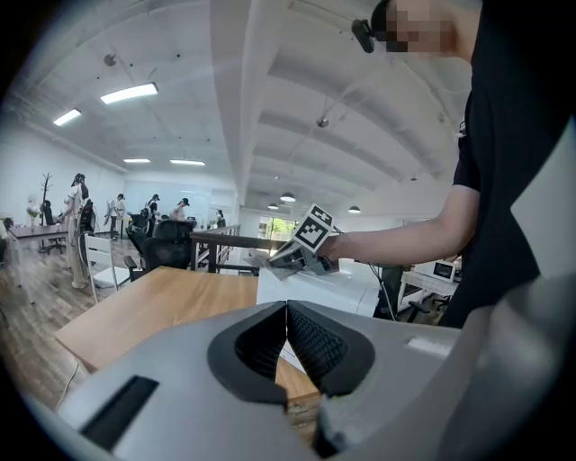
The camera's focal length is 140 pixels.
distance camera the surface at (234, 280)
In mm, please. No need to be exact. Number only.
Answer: 837
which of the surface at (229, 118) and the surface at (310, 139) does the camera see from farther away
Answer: surface at (310, 139)
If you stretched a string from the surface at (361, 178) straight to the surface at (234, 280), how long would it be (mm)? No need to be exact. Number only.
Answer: 5870
